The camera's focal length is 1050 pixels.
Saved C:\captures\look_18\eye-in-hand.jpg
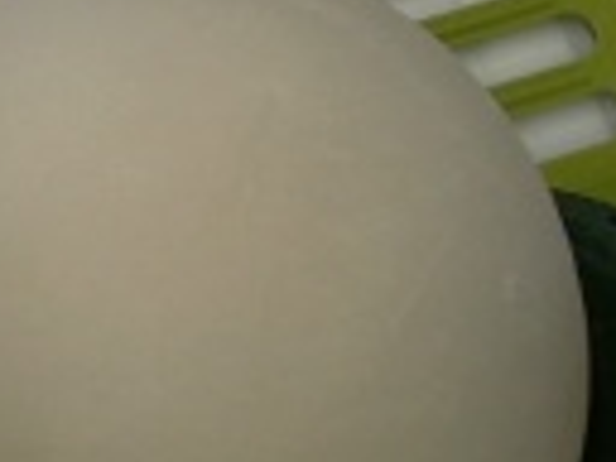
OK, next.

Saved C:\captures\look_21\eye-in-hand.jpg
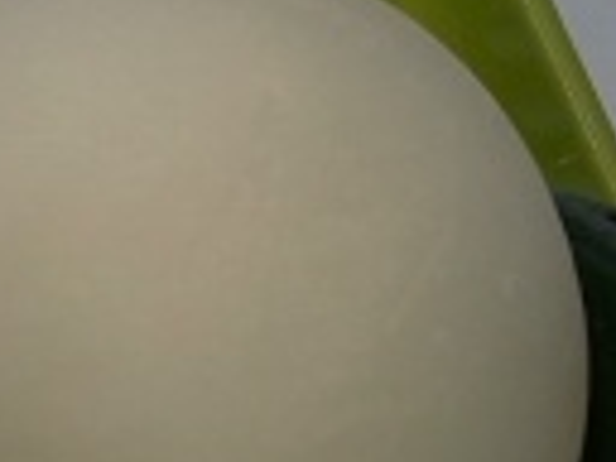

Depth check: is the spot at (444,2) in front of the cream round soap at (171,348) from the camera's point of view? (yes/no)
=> no
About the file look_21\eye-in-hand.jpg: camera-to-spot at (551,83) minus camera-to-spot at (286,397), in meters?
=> 0.12 m
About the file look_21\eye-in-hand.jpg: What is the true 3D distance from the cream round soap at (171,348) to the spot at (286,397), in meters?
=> 0.01 m
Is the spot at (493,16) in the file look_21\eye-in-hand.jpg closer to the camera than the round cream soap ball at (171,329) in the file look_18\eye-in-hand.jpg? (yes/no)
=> no
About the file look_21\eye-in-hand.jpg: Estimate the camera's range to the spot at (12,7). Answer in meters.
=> 0.08 m
